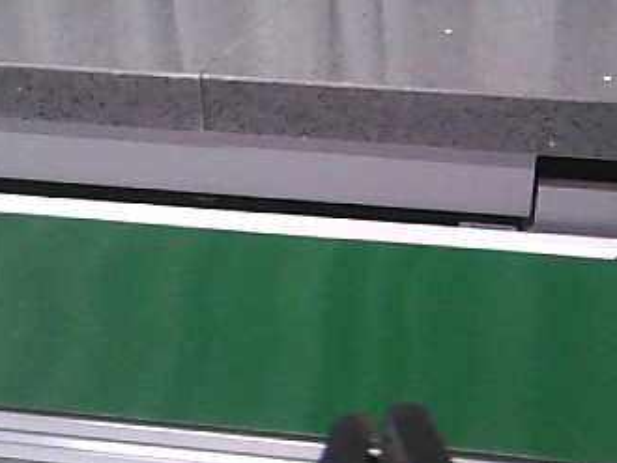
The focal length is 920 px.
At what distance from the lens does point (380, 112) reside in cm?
58.6

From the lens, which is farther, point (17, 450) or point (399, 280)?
point (399, 280)

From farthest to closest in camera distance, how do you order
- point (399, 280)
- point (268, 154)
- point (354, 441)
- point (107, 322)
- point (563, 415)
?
point (268, 154) → point (399, 280) → point (107, 322) → point (563, 415) → point (354, 441)

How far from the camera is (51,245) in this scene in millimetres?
440

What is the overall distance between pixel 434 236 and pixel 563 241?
85mm

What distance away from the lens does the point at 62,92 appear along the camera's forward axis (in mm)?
628

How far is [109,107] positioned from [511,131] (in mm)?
266

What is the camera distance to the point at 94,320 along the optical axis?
0.380 metres

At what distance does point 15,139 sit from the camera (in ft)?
2.165

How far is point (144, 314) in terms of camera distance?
383mm

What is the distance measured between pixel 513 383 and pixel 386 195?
30.3cm

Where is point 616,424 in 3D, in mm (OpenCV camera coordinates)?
(105, 66, 310)

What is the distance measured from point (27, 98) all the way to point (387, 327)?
368 millimetres

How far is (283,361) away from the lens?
13.77 inches

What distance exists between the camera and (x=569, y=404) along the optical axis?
0.321m

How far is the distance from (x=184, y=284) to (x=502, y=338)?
0.139m

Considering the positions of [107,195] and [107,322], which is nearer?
[107,322]

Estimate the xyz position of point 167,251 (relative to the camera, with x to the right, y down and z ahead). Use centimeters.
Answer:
(-6.5, 0.9, 43.4)

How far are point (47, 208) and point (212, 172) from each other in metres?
0.116

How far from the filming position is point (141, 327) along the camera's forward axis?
1.226ft

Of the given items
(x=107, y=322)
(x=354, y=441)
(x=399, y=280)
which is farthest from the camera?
(x=399, y=280)

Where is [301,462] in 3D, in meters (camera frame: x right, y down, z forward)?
(-0.002, 0.078, 0.311)

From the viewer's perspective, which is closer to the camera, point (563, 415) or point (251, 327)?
point (563, 415)
